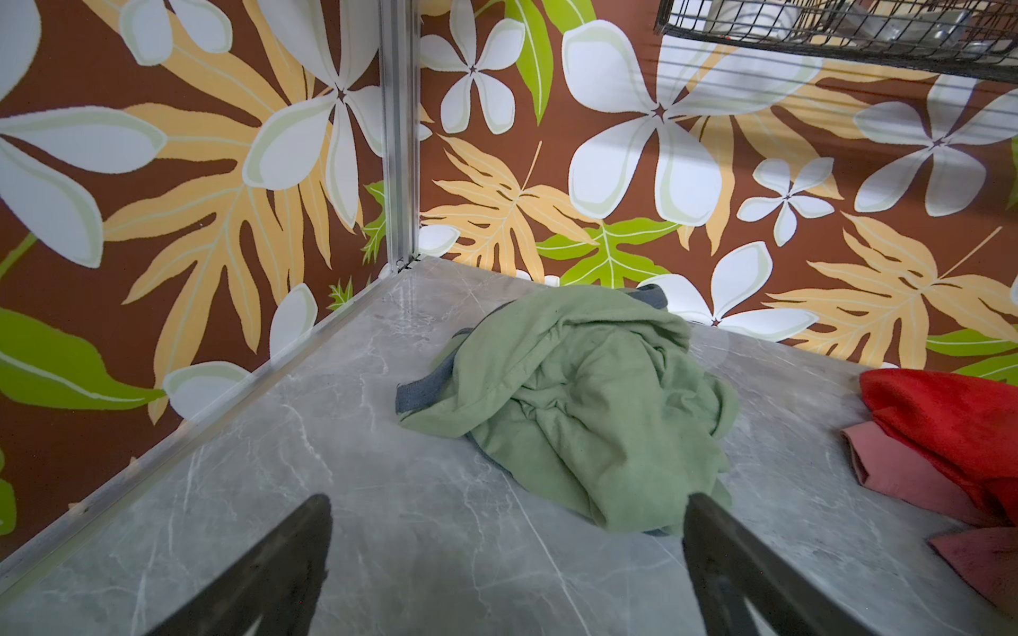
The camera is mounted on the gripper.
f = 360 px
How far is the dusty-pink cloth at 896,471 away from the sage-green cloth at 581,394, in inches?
around 11.0 in
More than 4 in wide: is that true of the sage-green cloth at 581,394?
yes
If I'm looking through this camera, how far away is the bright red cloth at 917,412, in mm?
around 314 mm
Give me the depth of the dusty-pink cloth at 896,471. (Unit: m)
around 0.289 m
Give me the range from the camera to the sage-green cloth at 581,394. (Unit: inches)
around 9.5 in
